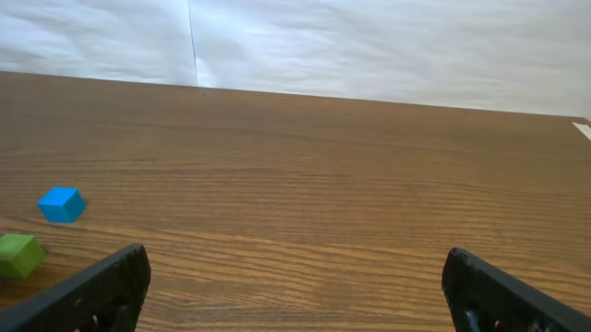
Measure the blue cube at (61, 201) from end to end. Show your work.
Actual size: about 3.6 cm
Edges: (61, 187), (61, 221)
Size in the image = 221 - 187 = 34 px
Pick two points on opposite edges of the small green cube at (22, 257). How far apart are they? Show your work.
Actual size: about 3.7 cm
Edges: (22, 235), (22, 278)
Size in the image = 278 - 235 = 43 px
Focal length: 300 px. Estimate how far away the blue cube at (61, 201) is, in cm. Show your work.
Depth = focal length * actual size / size in the image = 300 * 3.6 / 34 = 31.8 cm
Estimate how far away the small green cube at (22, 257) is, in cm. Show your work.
Depth = focal length * actual size / size in the image = 300 * 3.7 / 43 = 25.8 cm
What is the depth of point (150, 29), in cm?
56.8
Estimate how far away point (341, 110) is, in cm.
56.8
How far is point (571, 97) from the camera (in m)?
0.58
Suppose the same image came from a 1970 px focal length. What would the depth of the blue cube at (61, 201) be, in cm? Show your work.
Depth = focal length * actual size / size in the image = 1970 * 3.6 / 34 = 208.6 cm
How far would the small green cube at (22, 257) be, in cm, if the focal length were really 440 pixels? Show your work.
Depth = focal length * actual size / size in the image = 440 * 3.7 / 43 = 37.9 cm
